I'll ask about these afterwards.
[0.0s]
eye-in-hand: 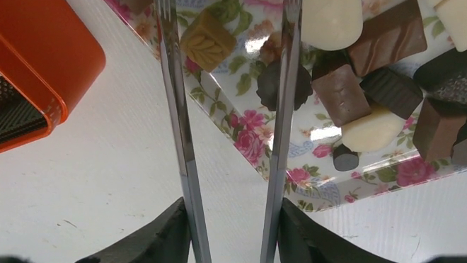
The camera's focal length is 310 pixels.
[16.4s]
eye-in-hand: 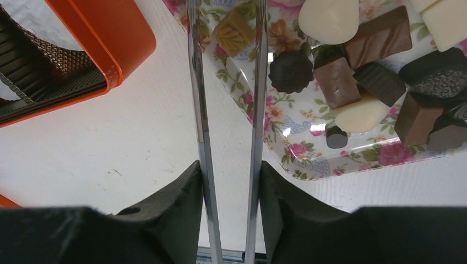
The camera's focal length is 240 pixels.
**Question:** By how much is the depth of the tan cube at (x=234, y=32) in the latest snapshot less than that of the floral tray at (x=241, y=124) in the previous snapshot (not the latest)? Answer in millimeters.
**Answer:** 51 millimetres.

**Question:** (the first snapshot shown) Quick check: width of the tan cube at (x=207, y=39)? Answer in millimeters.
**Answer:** 24 millimetres.

